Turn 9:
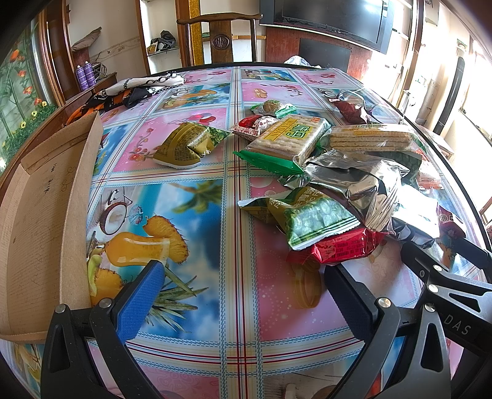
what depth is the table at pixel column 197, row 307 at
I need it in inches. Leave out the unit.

3.9

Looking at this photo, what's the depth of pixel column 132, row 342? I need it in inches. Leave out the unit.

3.1

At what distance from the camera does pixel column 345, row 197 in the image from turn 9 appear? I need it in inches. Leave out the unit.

4.4

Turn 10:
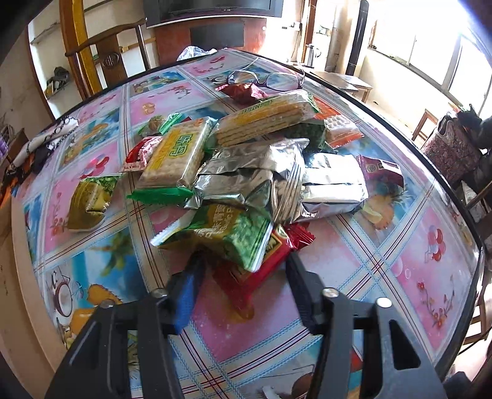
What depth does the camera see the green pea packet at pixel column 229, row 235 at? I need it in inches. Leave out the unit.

4.1

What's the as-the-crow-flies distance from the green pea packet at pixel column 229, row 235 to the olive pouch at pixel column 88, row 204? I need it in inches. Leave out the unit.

4.9

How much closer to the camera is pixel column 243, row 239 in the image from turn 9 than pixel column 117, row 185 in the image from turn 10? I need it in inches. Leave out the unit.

1.4

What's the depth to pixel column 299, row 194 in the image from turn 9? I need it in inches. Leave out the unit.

4.6

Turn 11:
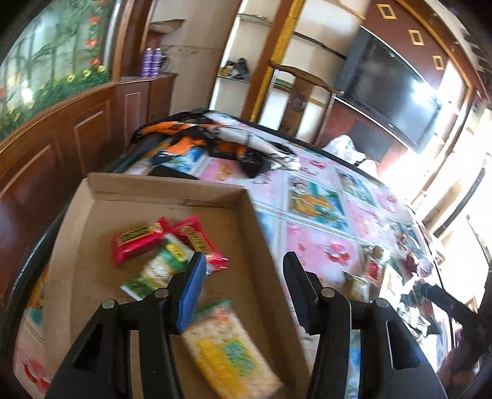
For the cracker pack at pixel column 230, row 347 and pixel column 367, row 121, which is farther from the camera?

pixel column 367, row 121

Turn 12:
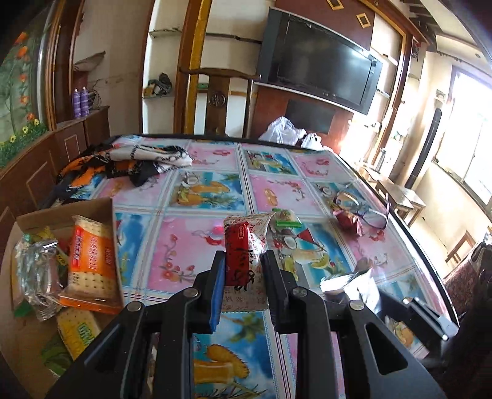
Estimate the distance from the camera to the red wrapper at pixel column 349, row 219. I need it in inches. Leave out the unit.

11.6

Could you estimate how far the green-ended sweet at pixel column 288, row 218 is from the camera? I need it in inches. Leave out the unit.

11.1

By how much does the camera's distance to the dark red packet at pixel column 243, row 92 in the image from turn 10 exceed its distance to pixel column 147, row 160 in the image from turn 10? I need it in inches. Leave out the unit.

2.7

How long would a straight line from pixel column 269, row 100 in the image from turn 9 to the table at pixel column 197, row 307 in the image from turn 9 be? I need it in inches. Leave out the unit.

9.3

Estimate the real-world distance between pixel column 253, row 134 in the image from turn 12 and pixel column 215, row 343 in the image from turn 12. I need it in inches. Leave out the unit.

62.5

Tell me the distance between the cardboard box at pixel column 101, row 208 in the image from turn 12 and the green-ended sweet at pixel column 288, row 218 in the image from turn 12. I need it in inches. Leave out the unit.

11.0

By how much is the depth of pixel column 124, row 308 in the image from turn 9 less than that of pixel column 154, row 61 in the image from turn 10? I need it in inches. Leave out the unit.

37.2

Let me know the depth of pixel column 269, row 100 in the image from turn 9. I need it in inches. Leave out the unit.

8.5

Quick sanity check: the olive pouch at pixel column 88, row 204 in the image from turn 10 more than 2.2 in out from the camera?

yep

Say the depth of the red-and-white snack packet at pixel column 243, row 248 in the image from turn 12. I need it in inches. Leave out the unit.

4.5

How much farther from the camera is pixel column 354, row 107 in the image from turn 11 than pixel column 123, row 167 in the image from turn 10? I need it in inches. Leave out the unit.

38.8

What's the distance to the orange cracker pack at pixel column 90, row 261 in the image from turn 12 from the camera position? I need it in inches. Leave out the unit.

5.6

